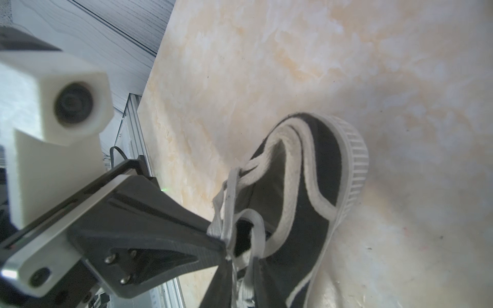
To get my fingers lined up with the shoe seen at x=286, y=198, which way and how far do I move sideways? For the shoe seen at x=286, y=198: 2.2 cm right.
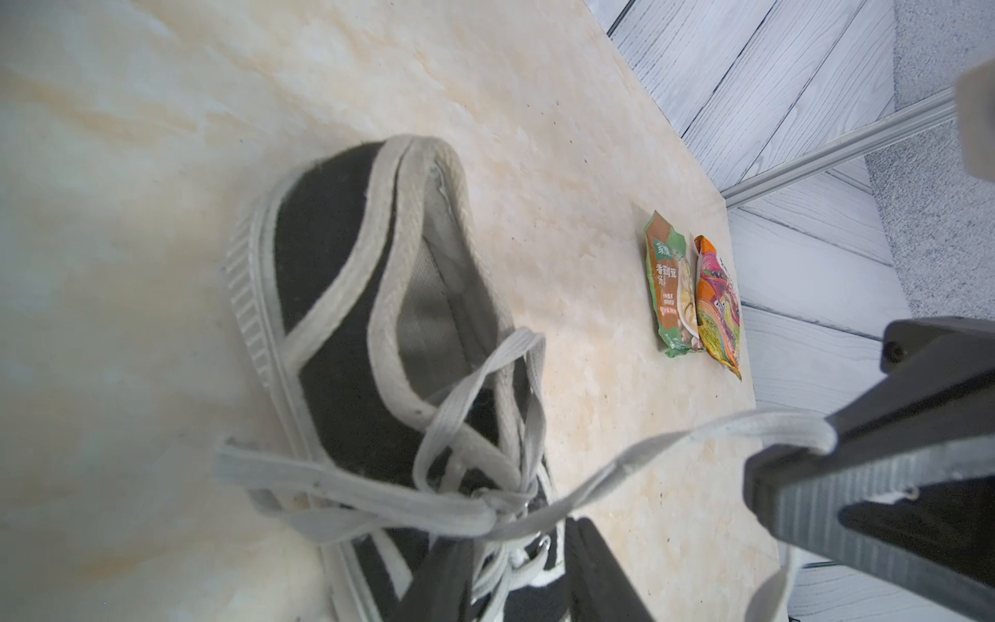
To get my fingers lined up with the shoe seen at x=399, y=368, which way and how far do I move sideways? For the shoe seen at x=399, y=368: 2.9 cm left.
